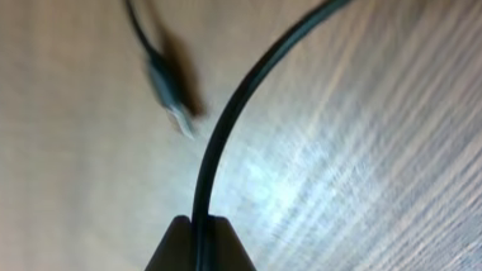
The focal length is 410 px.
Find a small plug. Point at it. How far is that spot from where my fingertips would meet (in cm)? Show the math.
Where the fingertips would meet: pixel (201, 235), depth ≈ 9.5 cm
Small plug: pixel (169, 88), depth ≈ 15.9 cm
Ahead = object depth − fingertip depth = 15.9 − 9.5 = 6.4 cm
Right of the fingertips ≈ -1.3 cm
Down from the fingertips ≈ -3.4 cm
Total distance = √(ahead² + right² + down²) = √(6.4² + (-1.3)² + (-3.4)²) = 7.4 cm
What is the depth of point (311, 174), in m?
0.142
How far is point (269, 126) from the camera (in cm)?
14.4
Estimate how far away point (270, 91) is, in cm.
13.8
